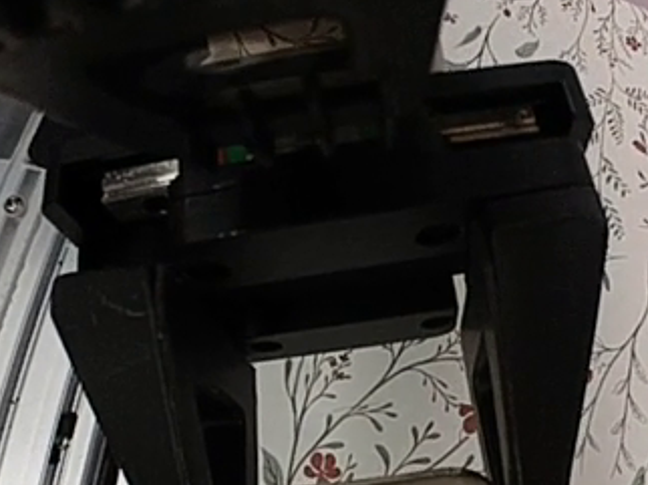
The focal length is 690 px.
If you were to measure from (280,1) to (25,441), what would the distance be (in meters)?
0.288

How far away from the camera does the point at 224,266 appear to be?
0.115 meters

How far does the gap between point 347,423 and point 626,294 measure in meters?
0.171

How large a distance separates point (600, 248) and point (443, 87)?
38 mm

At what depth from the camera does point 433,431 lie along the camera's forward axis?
0.989 ft

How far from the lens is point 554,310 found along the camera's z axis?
3.91 inches

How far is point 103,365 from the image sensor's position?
0.347 ft

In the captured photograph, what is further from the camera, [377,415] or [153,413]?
[377,415]

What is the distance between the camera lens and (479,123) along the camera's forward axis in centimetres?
11.6

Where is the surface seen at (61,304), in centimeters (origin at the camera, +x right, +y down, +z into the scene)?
(-4.3, 1.0, 10.8)

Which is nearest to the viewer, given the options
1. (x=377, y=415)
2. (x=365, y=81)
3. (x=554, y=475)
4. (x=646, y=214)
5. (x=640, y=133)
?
(x=365, y=81)

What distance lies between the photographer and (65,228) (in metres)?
0.120

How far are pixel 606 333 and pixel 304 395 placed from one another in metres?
0.161

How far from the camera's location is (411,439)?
298 mm

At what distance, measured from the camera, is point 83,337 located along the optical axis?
0.350 ft

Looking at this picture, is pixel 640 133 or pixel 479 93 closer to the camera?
pixel 479 93

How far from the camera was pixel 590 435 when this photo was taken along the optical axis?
0.307 metres

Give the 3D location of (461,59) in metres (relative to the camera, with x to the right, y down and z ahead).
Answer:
(0.086, -0.117, 0.419)

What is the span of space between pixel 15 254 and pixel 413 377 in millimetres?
203

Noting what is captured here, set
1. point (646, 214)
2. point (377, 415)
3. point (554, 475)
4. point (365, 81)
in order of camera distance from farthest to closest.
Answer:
point (646, 214), point (377, 415), point (554, 475), point (365, 81)

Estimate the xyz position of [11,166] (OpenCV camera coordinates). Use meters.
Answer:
(-0.168, -0.042, 0.342)

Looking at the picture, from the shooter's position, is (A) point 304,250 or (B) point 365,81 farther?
(A) point 304,250

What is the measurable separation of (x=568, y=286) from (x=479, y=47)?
1.182 ft
